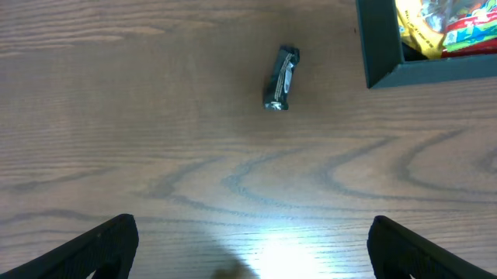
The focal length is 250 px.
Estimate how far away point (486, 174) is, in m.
0.297
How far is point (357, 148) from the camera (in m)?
0.312
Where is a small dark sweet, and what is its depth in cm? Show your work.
Pixel: (289, 53)
Endpoints: (274, 109), (289, 46)
Span in the image = √((289 - 274)² + (109 - 46)²) = 65 px
Physical span ≈ 8.1 cm
Distance from the camera = focal length × physical span / span in the image = 250 × 8.1 / 65 = 31.2 cm
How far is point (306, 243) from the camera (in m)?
0.306
